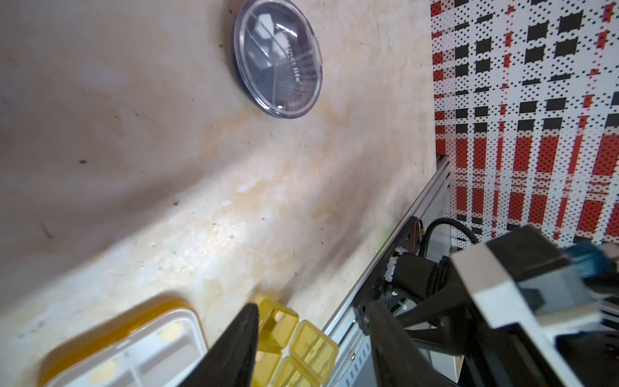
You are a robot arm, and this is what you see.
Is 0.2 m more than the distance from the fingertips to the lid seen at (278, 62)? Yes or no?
Yes.

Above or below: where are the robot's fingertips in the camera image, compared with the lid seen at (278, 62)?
Below.

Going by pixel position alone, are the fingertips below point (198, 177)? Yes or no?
Yes.

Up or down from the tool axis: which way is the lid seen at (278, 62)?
Up.

